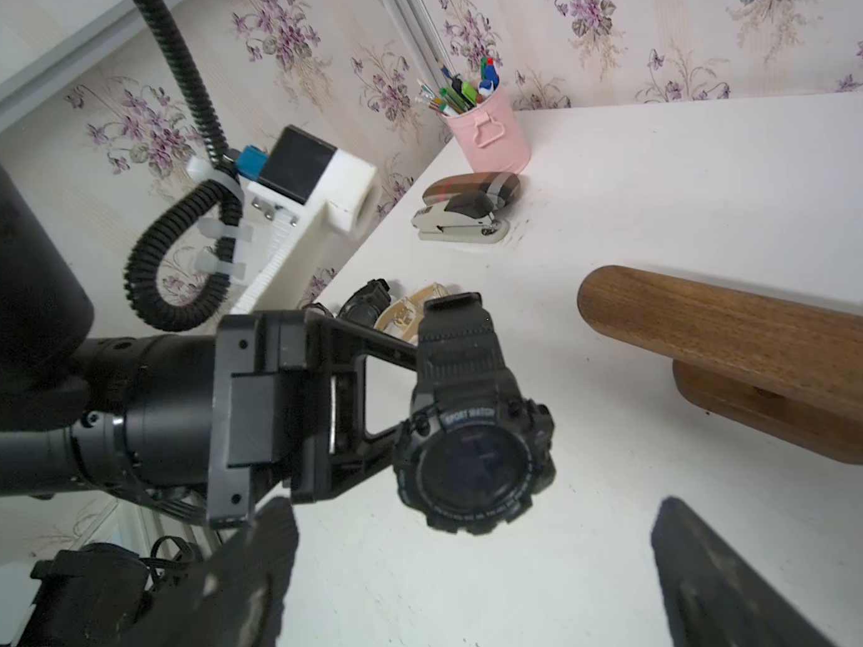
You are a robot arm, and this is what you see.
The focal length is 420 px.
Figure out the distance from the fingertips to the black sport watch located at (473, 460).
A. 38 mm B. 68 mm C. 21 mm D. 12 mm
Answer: A
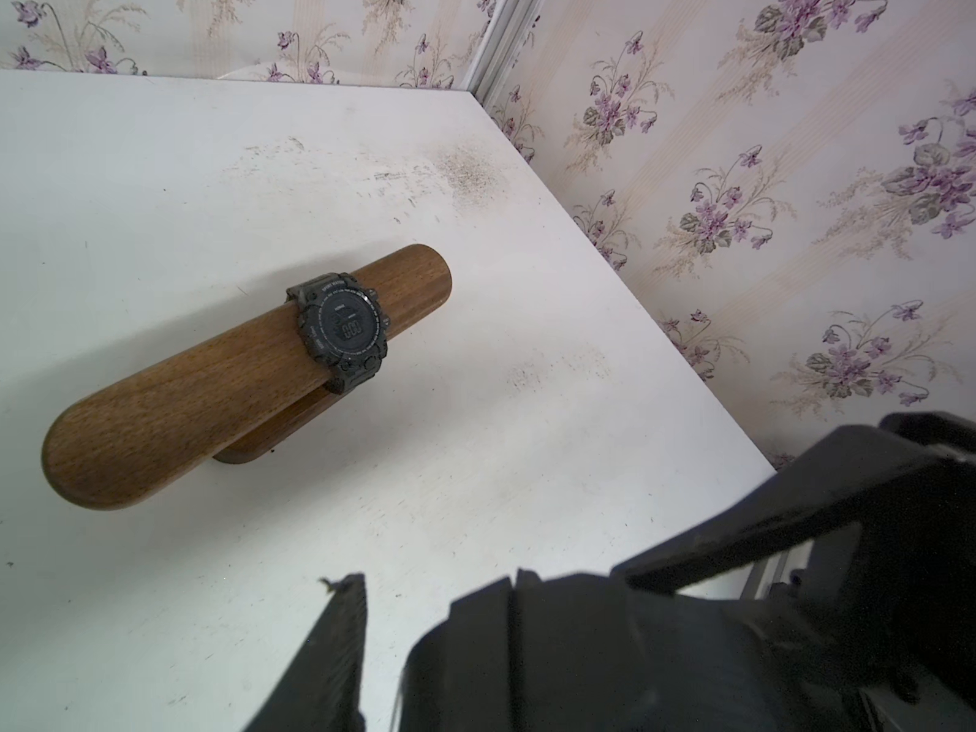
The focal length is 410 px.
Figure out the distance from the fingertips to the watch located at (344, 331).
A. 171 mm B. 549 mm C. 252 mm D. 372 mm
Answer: A
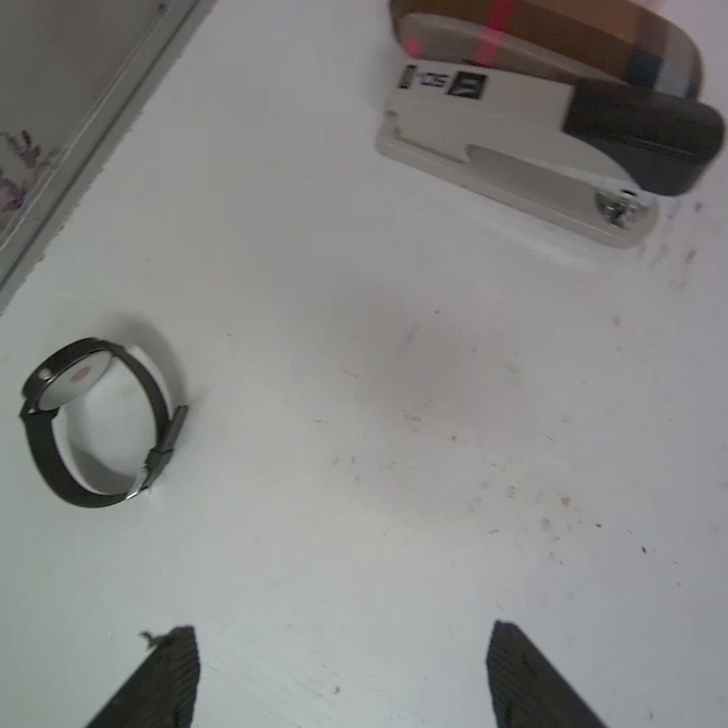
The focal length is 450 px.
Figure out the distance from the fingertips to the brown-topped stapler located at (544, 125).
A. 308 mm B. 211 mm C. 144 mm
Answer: B
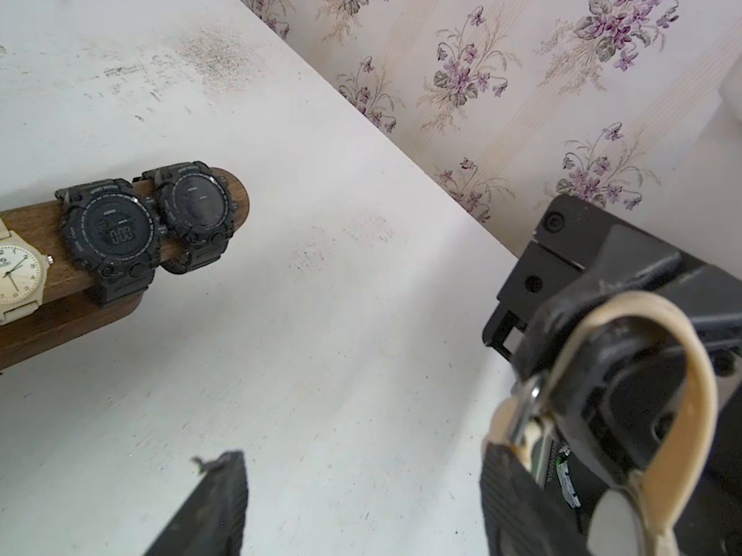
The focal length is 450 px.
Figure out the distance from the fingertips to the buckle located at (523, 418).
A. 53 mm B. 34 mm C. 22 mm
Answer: B
